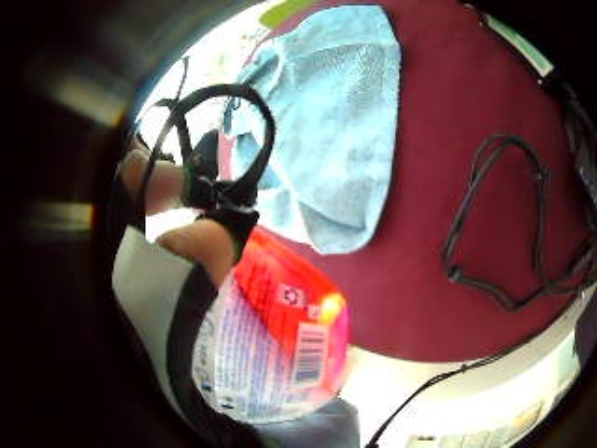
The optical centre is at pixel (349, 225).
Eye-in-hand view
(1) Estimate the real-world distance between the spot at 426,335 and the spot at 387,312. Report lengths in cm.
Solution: 5.9
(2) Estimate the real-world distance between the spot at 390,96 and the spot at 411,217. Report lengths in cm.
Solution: 10.3
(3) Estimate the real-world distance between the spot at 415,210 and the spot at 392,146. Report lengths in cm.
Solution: 5.3
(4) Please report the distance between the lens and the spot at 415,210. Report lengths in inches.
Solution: 4.6
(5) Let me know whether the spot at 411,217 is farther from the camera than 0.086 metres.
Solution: Yes
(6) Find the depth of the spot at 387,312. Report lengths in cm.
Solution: 16.9
